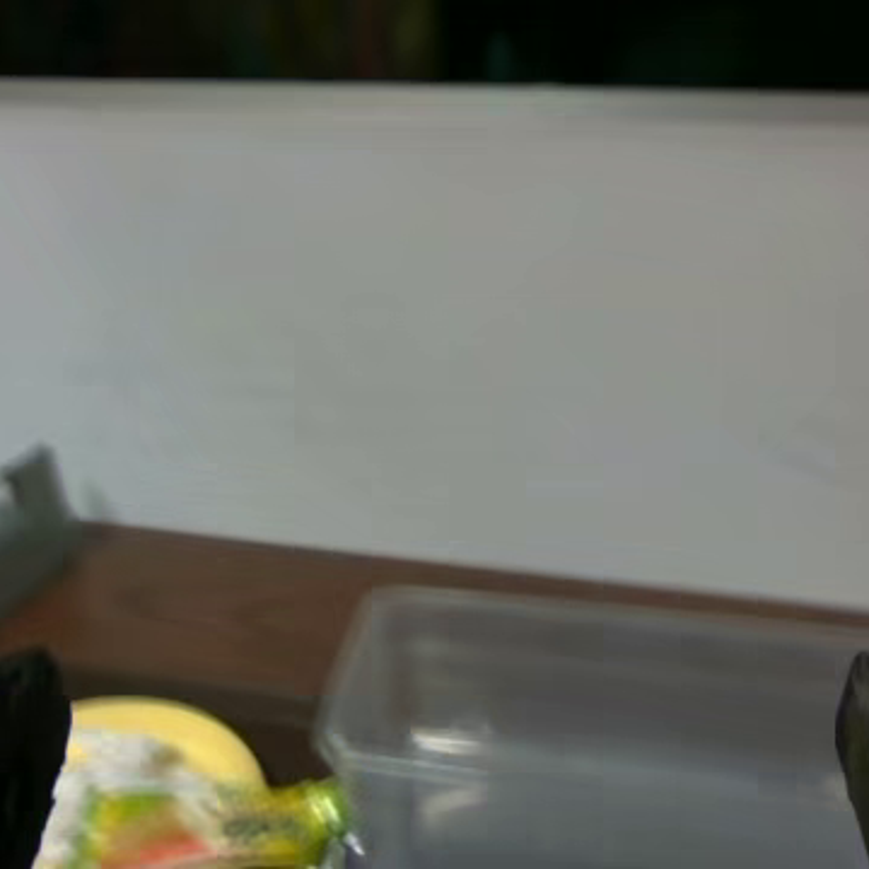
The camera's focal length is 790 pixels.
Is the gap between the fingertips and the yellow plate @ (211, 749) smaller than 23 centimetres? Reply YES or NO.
NO
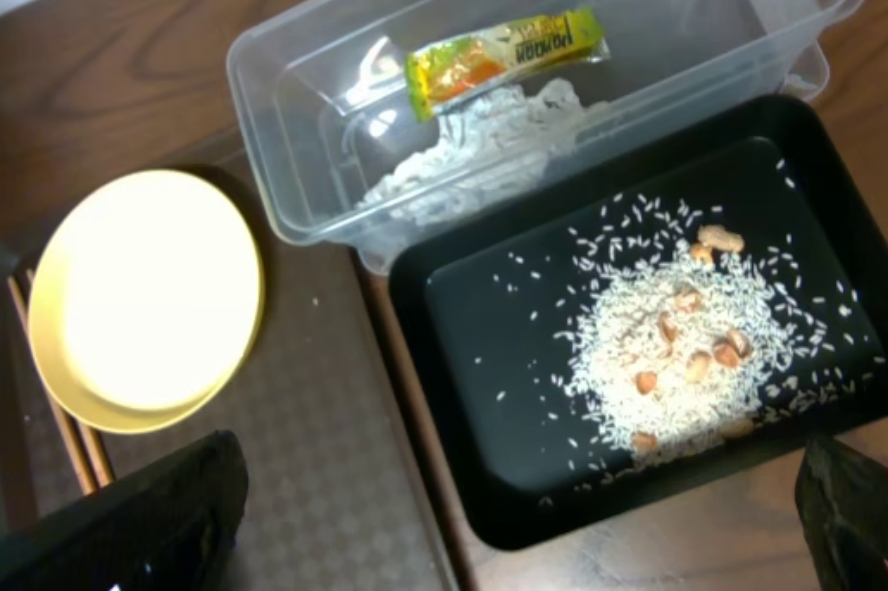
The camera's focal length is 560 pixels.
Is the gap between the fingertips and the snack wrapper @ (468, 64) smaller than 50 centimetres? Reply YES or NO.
YES
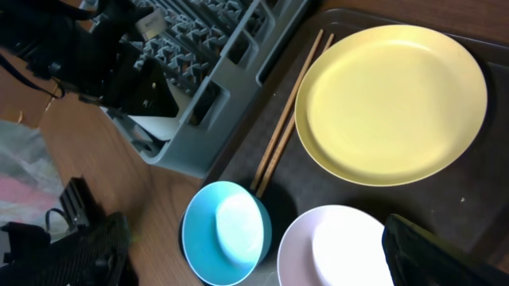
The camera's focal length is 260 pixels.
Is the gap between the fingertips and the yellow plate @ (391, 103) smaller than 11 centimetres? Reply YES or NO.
NO
